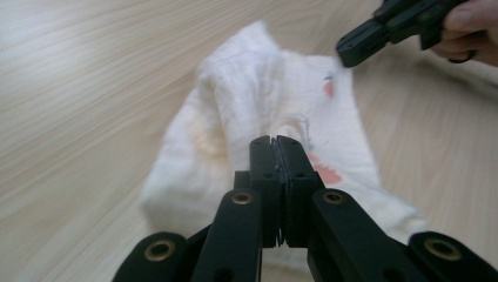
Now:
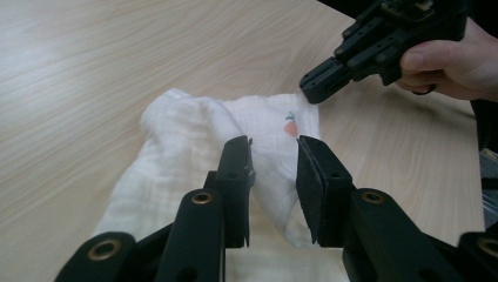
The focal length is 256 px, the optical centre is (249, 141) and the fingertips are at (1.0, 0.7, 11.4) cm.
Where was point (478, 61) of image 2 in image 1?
out of view
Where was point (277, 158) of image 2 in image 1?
[317, 116]
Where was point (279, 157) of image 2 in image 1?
[318, 116]
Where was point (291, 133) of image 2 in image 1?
[329, 93]
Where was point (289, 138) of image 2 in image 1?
[327, 98]
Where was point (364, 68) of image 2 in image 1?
[405, 29]
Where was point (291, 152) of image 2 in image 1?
[328, 113]
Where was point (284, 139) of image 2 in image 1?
[323, 99]
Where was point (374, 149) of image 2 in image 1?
[405, 114]
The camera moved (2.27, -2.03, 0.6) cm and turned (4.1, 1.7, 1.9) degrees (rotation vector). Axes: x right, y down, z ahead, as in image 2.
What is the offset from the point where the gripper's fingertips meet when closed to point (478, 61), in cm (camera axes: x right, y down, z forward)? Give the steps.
In image 1: out of view, so can't triangulate
Depth by eye ~ 20.5 cm
Right of the camera ~ 18.6 cm
Down from the camera ~ -6.4 cm
Offset = (right, down, depth) - fingertips = (18.6, -6.4, 20.5) - (1.0, 0.7, 11.4) = (17.6, -7.1, 9.1) cm
Between the fingers? no
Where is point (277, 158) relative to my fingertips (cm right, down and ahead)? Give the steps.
In image 1: (317, 116)
Lens distortion: small
Corrected for the turn = (317, 116) rotated by (-4.1, -1.7, -1.9) degrees = (308, 132)
Disparity in x = 308 - 277 = 31 px
Pixels from centre = 308 - 249 = 59 px
Depth = (focal length * move right - pixels from centre * move ahead) / disparity = (256 * 2.27 - 59 * 0.6) / 31 = (581.12 - 35.4) / 31 = 545.72 / 31 = 17.6 cm
Right of the camera = (x - centre x) * depth / focal length = (277 - 249) * 17.6 / 256 = 1.9 cm
Down from the camera = (y - centre y) * depth / focal length = (158 - 141) * 17.6 / 256 = 1.2 cm
Offset = (right, down, depth) - fingertips = (1.9, 1.2, 17.6) - (1.0, 0.7, 11.4) = (0.9, 0.5, 6.2) cm
Between the fingers? no
